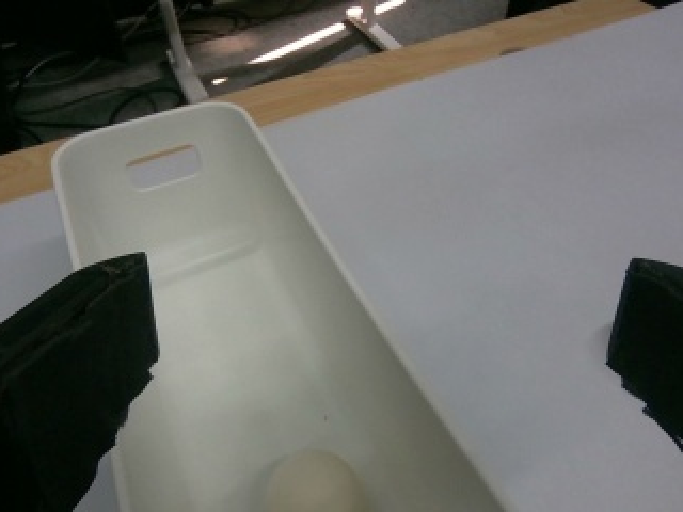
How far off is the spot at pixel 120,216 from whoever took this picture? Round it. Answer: about 0.27 m
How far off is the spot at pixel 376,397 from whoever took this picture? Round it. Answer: about 0.20 m
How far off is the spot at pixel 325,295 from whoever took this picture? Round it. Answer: about 0.21 m
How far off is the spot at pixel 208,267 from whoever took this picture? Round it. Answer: about 0.30 m
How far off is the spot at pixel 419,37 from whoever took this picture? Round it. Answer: about 1.83 m
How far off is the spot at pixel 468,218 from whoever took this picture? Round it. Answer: about 0.33 m
